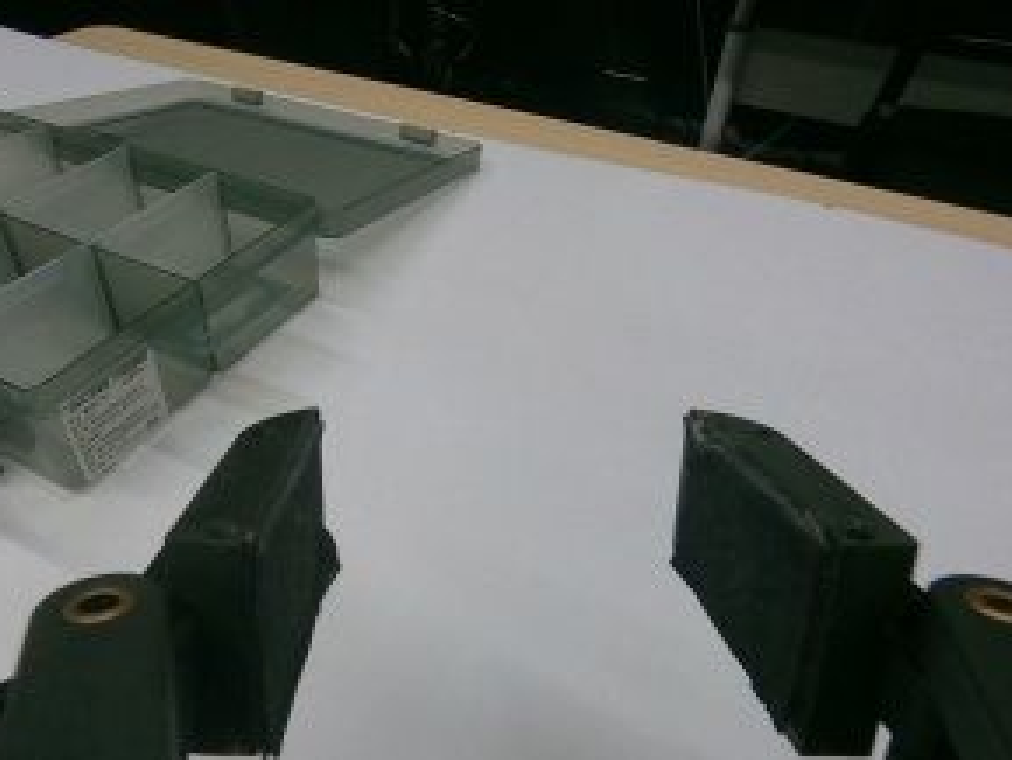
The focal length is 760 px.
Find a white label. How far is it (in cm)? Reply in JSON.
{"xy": [113, 415], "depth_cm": 22.5}
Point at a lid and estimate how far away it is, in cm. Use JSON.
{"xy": [351, 159], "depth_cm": 39.6}
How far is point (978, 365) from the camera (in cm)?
27.9
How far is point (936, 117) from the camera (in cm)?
95.8
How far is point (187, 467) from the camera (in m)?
0.236
